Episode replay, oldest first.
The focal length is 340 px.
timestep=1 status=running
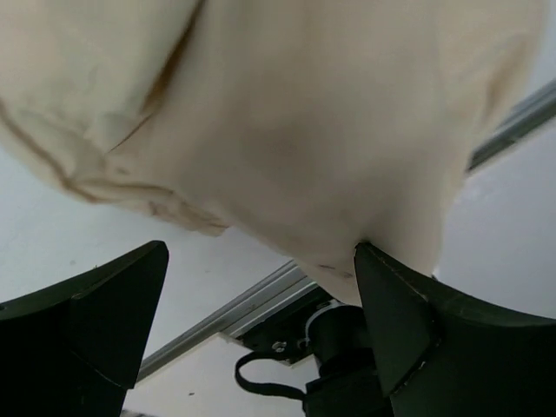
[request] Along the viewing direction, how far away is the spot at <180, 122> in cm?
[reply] 14.7 cm
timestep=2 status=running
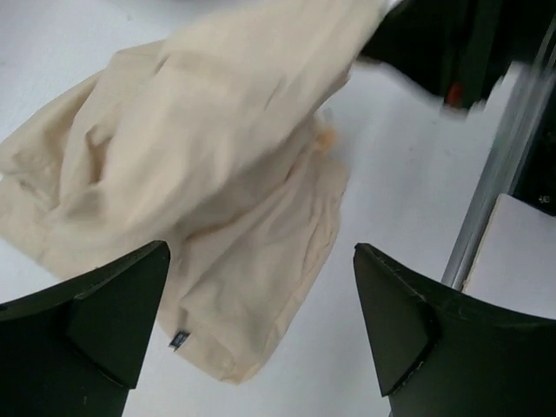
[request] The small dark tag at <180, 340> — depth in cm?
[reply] 42.0 cm
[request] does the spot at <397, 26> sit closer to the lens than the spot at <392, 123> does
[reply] yes
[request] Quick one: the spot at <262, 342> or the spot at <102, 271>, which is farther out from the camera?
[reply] the spot at <262, 342>
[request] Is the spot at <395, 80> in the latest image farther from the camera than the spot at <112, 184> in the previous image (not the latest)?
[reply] yes
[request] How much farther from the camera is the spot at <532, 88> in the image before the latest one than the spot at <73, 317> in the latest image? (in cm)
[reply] 14.4 cm
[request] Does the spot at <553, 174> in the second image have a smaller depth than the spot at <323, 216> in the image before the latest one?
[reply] no
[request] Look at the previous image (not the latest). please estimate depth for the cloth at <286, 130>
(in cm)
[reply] 13.4 cm
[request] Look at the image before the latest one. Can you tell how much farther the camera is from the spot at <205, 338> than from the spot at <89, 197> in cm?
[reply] 15.4 cm
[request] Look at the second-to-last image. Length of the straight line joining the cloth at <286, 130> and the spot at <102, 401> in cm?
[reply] 10.8 cm
